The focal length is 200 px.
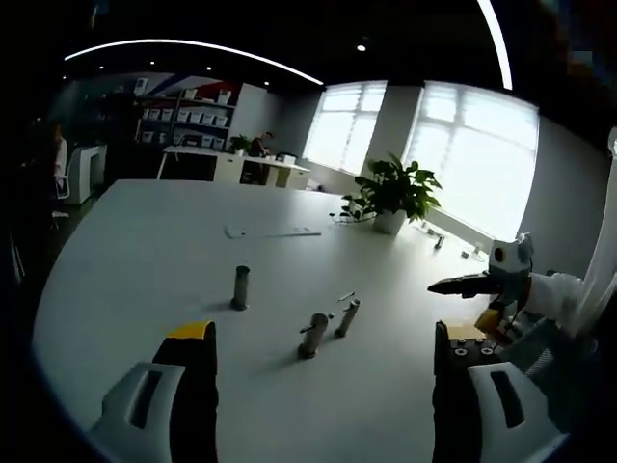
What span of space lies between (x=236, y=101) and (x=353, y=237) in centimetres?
531.2

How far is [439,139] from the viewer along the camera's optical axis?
217.4cm

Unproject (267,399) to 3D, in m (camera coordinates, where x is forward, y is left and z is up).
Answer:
(0.157, 0.057, -0.172)

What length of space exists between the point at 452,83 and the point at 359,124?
1.83 m

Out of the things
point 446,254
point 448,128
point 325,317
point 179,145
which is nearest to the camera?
point 325,317

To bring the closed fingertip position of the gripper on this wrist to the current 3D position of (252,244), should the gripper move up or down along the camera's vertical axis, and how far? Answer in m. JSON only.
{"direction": "up", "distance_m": 0.037}

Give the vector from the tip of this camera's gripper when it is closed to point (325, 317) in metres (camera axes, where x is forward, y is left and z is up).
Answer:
(0.104, -0.001, -0.035)

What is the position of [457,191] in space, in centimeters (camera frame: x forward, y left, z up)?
(207.3, -166.8, 54.0)

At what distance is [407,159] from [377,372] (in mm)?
2872

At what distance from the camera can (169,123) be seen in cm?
325.6

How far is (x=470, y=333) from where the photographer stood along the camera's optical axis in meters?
0.08

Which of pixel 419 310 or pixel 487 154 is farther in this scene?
pixel 487 154

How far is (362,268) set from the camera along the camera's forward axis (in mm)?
514

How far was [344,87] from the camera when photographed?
3.40 metres

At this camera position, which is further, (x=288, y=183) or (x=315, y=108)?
(x=315, y=108)

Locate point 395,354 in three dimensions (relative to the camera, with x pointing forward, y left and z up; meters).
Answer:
(0.264, -0.115, -0.185)

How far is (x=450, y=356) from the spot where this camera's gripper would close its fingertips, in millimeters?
73

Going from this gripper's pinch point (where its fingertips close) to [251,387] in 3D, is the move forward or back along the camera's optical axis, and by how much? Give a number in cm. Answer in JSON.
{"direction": "forward", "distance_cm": 5.0}

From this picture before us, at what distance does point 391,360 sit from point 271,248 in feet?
1.15

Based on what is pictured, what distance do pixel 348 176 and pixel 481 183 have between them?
2.14 m

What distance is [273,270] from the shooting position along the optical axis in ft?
1.28

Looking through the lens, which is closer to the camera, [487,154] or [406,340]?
[406,340]

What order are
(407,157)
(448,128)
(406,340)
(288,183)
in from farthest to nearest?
(288,183)
(407,157)
(448,128)
(406,340)

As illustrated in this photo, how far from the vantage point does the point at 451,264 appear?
2.587ft

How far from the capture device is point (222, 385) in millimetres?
153

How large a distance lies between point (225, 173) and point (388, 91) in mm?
2815

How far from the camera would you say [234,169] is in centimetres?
261.2
